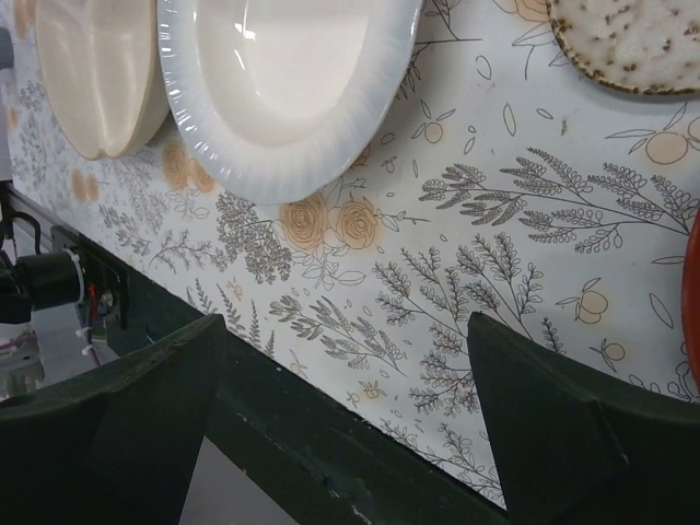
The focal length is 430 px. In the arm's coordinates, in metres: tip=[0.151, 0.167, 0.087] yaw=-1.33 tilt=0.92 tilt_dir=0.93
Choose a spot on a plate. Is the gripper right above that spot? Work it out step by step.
Plate: pixel (280, 86)
Where the gripper would land: (449, 282)
Offset right in the picture ≈ -0.101 m
Offset up in the picture ≈ 0.099 m
Picture right, in the arm's axes = (cos(yaw), sin(yaw)) = (cos(-1.33), sin(-1.33)) = (0.238, -0.971)
Picture up, in the arm's axes = (-sin(yaw), cos(yaw)) = (0.971, 0.238)
Move = offset right · picture right + offset up · picture up = -0.101 · (0.238, -0.971) + 0.099 · (0.971, 0.238) = (0.072, 0.122) m
Goal = tip + move = (0.151, 0.167) + (0.072, 0.122) = (0.223, 0.289) m
Length of the move = √(0.072² + 0.122²) = 0.142 m
Lined up (within 0.02 m)? 0.142 ≥ 0.02, so no
